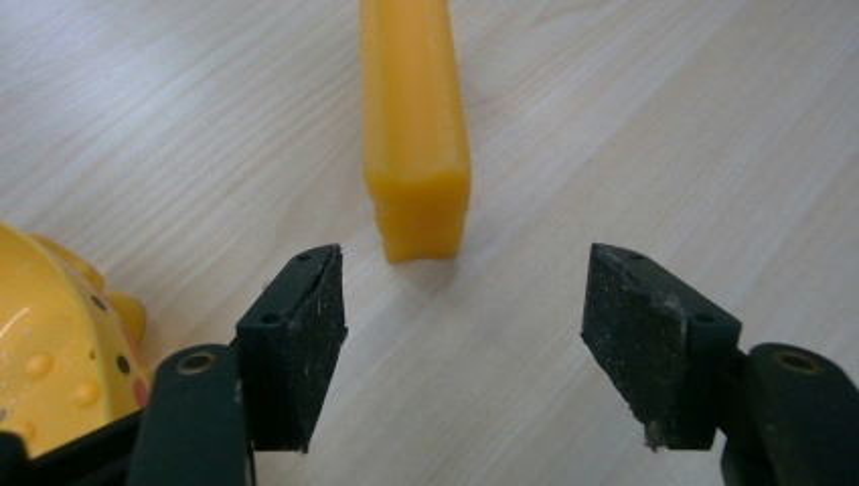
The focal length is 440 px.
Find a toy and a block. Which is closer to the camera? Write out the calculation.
Toy: at (49, 355), depth ~ 14.7 cm
Block: at (414, 132), depth ~ 12.0 cm
Comparison: 12.0 < 14.7
Closer: block
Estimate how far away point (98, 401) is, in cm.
14.2
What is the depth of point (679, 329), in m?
0.07
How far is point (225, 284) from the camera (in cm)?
17.8
